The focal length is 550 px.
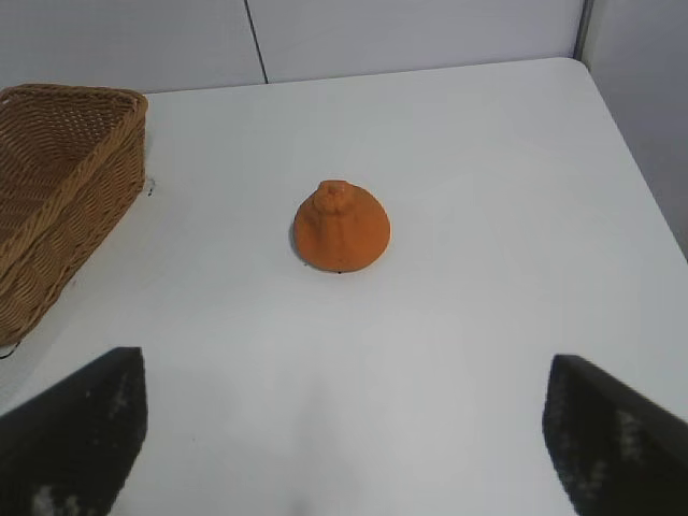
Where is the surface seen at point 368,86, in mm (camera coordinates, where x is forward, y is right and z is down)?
(742, 28, -215)

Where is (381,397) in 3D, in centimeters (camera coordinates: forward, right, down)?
(42.8, 2.6, 11.7)

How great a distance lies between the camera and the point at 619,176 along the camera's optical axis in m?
0.58

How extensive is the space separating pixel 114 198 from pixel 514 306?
40.2 cm

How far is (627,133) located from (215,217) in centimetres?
53.1

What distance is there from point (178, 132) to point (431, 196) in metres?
0.34

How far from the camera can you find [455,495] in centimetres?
37.4

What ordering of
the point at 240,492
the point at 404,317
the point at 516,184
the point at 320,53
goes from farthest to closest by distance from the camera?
the point at 320,53, the point at 516,184, the point at 404,317, the point at 240,492

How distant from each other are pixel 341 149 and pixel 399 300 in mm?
235

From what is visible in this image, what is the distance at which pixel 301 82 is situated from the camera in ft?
2.51

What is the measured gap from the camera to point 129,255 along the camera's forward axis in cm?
55.8

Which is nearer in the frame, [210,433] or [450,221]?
[210,433]

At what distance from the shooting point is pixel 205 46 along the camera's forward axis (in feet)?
2.37

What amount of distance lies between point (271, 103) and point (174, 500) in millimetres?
505

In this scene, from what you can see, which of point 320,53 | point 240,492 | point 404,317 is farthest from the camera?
point 320,53

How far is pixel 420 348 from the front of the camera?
1.493 feet

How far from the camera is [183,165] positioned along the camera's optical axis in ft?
2.15

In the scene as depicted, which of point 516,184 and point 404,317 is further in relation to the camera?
point 516,184

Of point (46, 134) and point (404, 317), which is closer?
point (404, 317)

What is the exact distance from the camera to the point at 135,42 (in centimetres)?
71.7

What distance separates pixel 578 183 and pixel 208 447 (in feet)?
1.43

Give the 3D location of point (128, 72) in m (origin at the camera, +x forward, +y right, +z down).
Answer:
(0.750, -0.295, -0.234)

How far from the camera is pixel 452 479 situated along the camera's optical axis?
0.38 metres
